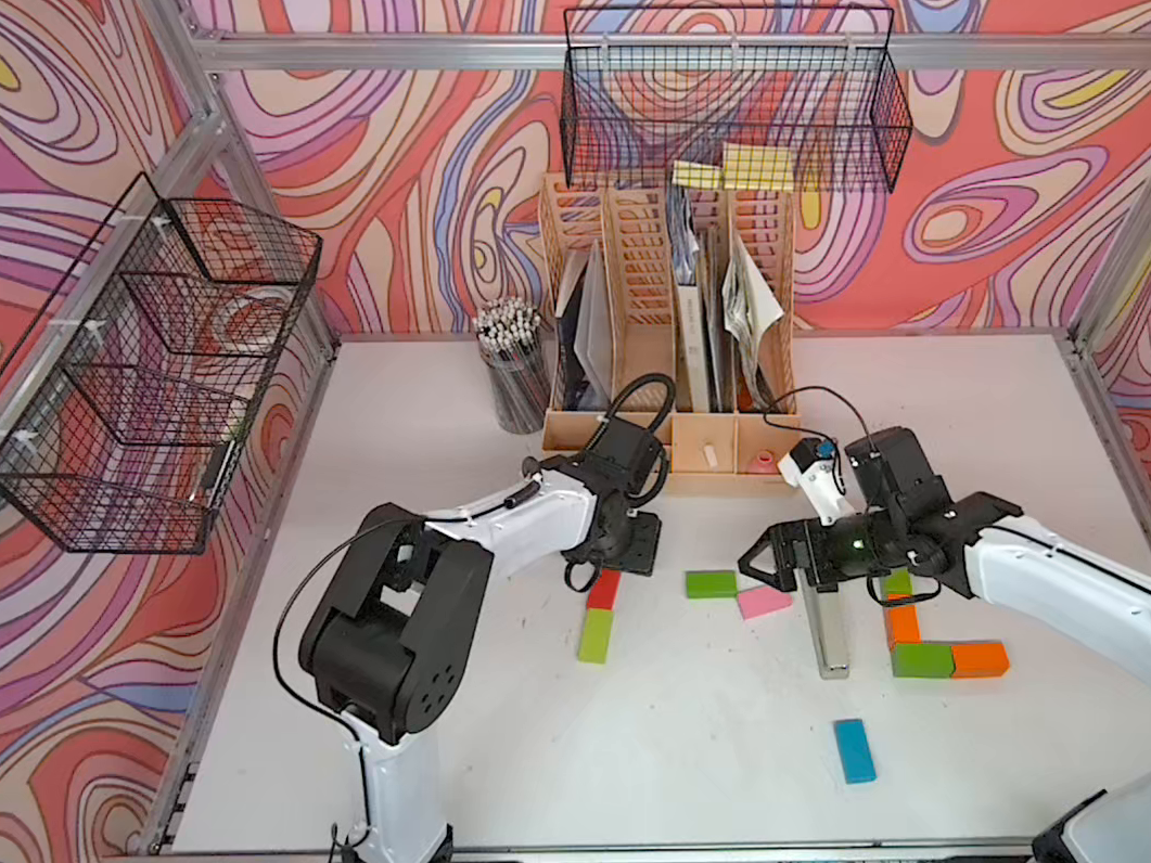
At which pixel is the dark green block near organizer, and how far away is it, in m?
(909, 661), 0.902 m
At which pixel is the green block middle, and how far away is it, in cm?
(712, 582), 94.8 cm
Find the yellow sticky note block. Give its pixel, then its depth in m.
(776, 175), 0.853 m
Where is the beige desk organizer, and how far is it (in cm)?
(678, 307), 87.5 cm
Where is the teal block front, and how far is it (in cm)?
(855, 754), 83.2 cm
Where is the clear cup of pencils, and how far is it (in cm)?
(513, 339), 97.4 cm
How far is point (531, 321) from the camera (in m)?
0.991
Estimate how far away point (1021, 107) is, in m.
1.003
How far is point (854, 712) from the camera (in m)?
0.869
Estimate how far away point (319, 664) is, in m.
0.519
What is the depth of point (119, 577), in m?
0.817
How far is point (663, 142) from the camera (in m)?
1.027
